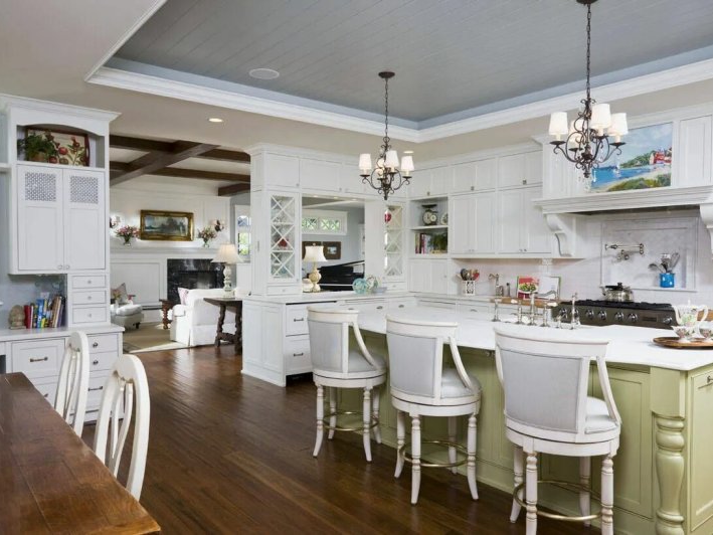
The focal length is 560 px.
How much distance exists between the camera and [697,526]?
256cm

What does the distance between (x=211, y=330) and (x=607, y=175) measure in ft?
18.5

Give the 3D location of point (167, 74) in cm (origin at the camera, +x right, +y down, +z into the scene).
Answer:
(-147, -150, 430)

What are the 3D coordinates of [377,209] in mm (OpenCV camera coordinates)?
(275, -755, 7269)

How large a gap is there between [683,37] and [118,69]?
3.88 metres

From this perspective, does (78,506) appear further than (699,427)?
No

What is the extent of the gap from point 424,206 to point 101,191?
13.7 feet

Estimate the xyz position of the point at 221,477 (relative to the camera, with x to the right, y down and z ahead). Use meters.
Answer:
(-0.83, 1.28, 3.40)

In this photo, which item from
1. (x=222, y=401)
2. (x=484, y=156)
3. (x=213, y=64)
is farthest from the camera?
(x=484, y=156)

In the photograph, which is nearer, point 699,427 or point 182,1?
point 699,427

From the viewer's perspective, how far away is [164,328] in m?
10.00

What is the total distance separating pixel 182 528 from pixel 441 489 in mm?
1444

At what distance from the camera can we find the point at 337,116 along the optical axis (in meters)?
5.26

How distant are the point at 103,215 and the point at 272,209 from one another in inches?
75.0

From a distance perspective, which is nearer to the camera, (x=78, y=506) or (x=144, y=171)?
(x=78, y=506)

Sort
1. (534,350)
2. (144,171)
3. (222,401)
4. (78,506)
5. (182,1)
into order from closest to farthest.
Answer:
1. (78,506)
2. (534,350)
3. (182,1)
4. (222,401)
5. (144,171)

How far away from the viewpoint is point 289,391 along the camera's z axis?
5532 mm

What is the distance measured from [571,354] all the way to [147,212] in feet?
33.9

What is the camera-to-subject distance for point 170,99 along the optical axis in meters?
4.27

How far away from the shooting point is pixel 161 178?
36.0 ft

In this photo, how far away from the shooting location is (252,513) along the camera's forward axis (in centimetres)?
294

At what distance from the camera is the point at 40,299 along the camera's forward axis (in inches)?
184

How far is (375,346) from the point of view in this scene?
13.5ft
